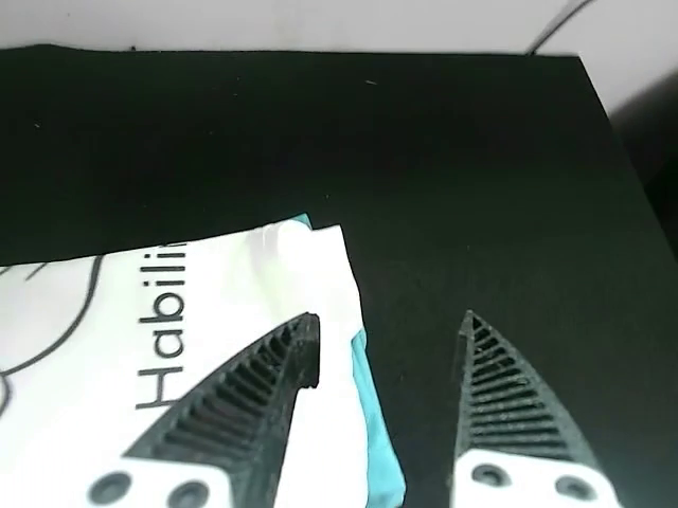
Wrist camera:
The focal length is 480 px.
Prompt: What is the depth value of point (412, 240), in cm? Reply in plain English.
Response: 30.7 cm from the camera.

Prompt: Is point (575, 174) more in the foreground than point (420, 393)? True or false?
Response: false

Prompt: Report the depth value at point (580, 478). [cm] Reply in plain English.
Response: Roughly 7.5 cm.

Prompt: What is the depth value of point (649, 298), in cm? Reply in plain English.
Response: Somewhere near 33.0 cm.

